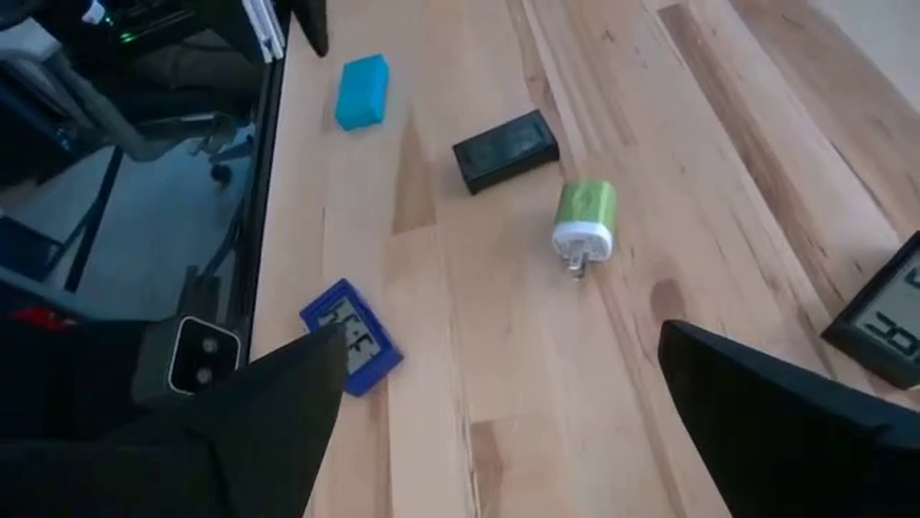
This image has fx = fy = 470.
If this photo were flipped left to right, which half would the small black digital clock located at (873, 331) appear in, left or right?
Left
If the gripper visits the green-and-white plug adapter located at (582, 232) and then comes home, is the outward part of the trip rightward as seen from the wrist camera?
Yes
To stack the small black digital clock located at (873, 331) on top of the blue little clock located at (339, 307), which way across the picture must the small black digital clock located at (873, 331) be moved, right or left?
Left
With x counting up from the image's left edge, would assigning the green-and-white plug adapter located at (582, 232)'s x to the blue little clock located at (339, 307) by mistake give an x that is too small or too large?
Too large
Measuring distance in pixels from the image's bottom edge, which of the green-and-white plug adapter located at (582, 232) or the small black digital clock located at (873, 331) is farther?
The green-and-white plug adapter
